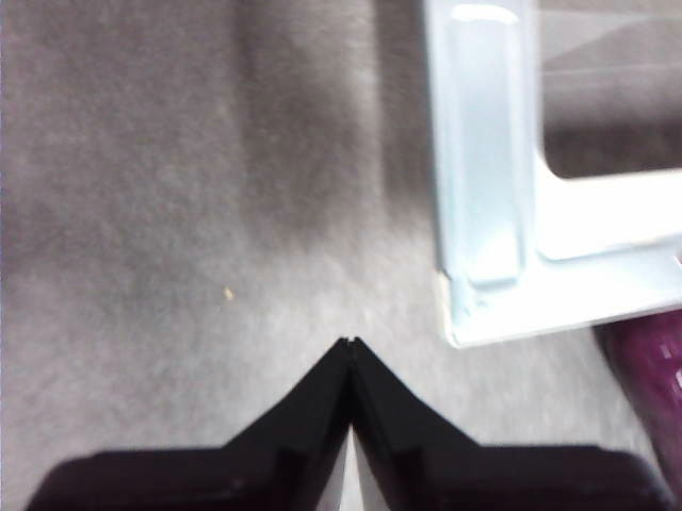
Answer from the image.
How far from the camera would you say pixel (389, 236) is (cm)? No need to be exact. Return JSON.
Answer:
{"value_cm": 18}
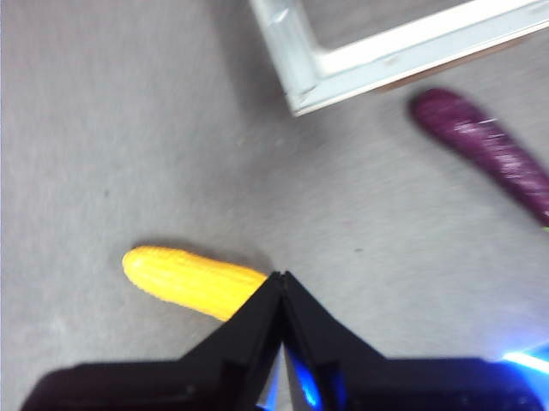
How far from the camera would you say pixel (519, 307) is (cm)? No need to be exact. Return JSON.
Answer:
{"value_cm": 32}
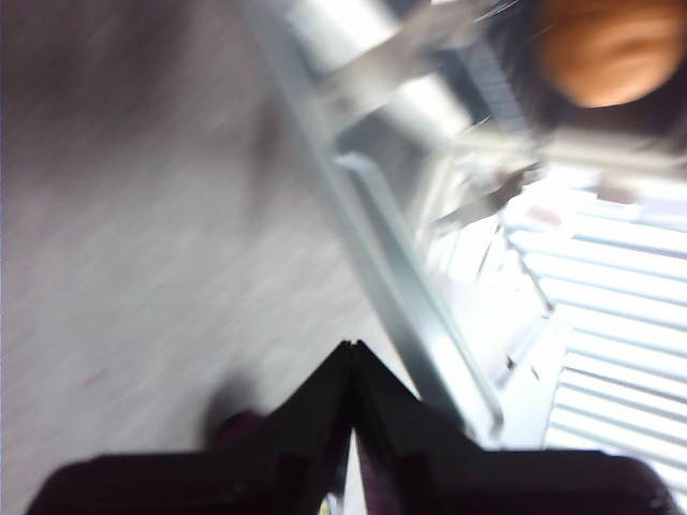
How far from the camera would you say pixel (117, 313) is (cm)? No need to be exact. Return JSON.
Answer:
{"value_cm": 18}
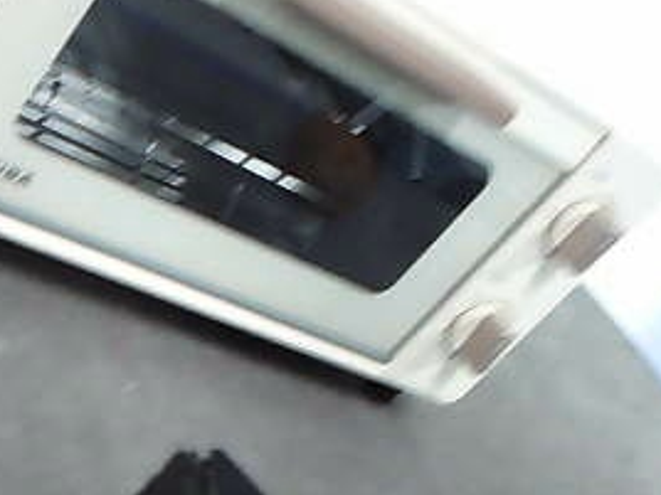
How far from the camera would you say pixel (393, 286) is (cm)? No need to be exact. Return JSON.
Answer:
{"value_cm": 57}
